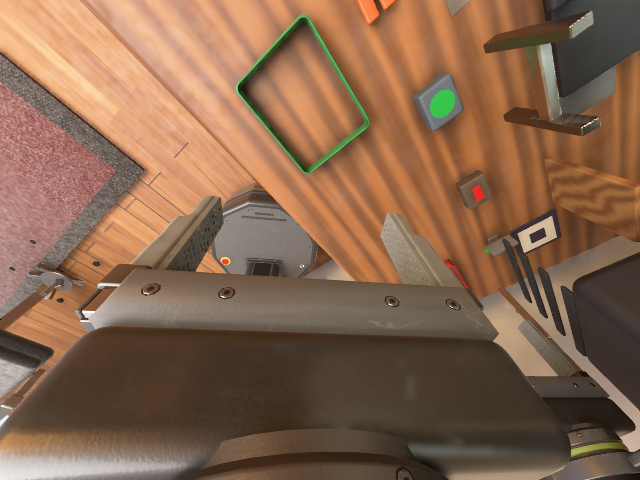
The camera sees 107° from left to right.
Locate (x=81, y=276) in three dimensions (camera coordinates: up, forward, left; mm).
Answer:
(-232, 1495, 1514)

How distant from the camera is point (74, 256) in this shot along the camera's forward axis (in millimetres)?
1409

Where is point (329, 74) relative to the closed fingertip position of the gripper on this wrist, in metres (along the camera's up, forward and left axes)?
(0.225, 0.179, -0.023)

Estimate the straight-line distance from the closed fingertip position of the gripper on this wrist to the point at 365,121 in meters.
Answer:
0.283

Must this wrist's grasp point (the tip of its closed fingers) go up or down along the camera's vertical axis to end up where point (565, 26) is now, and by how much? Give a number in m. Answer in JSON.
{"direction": "up", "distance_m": 0.169}

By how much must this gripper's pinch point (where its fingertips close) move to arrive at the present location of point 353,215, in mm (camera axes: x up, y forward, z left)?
(34, 310, -77)

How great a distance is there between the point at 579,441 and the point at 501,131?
1.357ft

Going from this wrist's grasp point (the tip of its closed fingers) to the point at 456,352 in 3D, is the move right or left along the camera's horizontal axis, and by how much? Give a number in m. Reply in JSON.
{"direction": "right", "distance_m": 0.045}

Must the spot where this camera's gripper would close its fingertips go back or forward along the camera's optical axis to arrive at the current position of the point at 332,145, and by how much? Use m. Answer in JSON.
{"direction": "forward", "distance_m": 0.234}

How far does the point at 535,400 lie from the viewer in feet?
0.175

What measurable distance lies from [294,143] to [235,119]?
97 millimetres

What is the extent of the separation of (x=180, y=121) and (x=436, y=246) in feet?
3.770

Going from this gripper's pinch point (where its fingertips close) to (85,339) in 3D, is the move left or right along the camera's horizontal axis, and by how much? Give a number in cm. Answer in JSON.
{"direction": "left", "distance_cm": 4.2}

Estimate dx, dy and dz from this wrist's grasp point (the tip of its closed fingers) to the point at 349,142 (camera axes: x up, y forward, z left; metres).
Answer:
(0.148, 0.232, -0.059)

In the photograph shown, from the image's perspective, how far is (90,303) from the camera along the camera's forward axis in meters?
0.072

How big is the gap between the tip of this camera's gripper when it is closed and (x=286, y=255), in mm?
1004

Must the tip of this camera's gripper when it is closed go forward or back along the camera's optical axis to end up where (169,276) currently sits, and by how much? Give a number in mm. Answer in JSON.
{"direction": "back", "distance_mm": 91}

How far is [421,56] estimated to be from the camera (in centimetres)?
33.5

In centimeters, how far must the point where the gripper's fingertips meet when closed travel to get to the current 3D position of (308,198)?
29.2

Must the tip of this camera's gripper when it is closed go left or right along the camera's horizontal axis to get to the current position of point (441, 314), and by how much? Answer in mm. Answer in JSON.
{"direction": "right", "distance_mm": 47}
